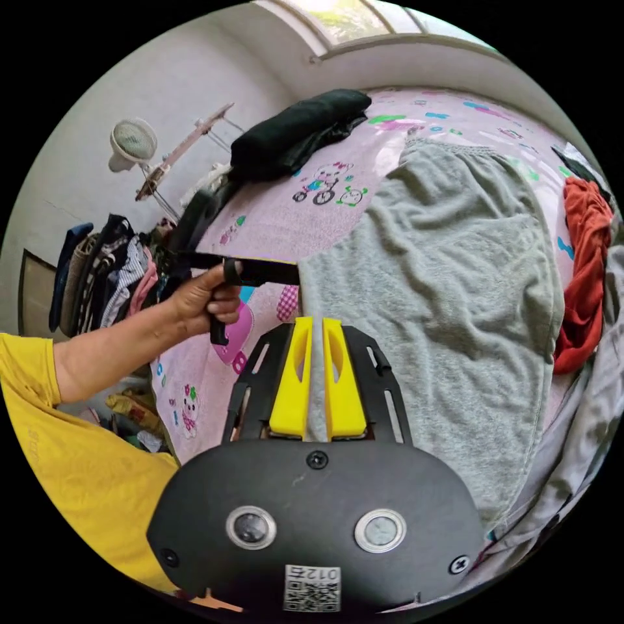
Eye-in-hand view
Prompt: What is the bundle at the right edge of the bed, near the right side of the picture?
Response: It is a crumpled piece of red-orange cloth or clothing.

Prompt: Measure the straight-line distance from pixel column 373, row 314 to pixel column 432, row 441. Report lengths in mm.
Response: The estimated distance from pixel column 432, row 441 to pixel column 373, row 314 is 184 millimetres.

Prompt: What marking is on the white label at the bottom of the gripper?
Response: A QR code with 012 and a character printed upside down.

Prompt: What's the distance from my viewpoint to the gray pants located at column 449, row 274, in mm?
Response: From the lens, the gray pants located at column 449, row 274 is about 204 millimetres away.

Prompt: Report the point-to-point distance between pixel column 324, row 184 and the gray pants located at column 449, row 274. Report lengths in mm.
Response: The distance of pixel column 324, row 184 from the gray pants located at column 449, row 274 is about 392 millimetres.

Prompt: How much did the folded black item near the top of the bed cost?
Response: Can't tell from the photo.

